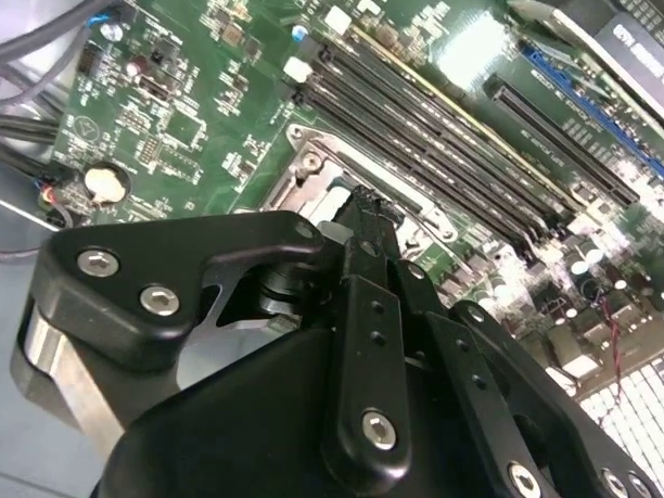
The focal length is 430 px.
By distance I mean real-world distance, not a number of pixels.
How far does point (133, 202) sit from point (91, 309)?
18.1cm

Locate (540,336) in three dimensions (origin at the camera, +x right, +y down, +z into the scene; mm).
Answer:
(126, 53, 257)

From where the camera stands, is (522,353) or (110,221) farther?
(110,221)

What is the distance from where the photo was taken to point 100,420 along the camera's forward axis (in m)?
0.065

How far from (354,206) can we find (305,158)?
6.0cm

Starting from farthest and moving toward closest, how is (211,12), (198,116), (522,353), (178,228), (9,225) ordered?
(9,225), (198,116), (211,12), (522,353), (178,228)

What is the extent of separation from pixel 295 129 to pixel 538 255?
134mm

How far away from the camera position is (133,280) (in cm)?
7.1

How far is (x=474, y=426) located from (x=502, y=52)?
15.7 centimetres

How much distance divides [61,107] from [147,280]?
0.637 feet

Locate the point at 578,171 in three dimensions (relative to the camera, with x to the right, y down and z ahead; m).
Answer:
(0.112, -0.035, 0.193)

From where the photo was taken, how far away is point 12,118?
0.709 ft

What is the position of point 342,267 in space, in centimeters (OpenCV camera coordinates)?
(0.3, 0.5, 11.2)

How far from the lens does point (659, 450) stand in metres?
0.197

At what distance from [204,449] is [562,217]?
0.205m

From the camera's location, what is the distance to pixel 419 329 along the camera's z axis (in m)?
0.101

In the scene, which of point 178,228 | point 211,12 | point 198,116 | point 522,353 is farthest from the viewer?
point 198,116

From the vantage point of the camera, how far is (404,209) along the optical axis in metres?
0.216

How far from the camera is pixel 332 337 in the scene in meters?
0.086

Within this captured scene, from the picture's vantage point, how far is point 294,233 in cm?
10.7

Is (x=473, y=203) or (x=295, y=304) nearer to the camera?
(x=295, y=304)

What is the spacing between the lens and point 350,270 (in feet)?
0.360

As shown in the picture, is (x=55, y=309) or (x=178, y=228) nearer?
(x=55, y=309)
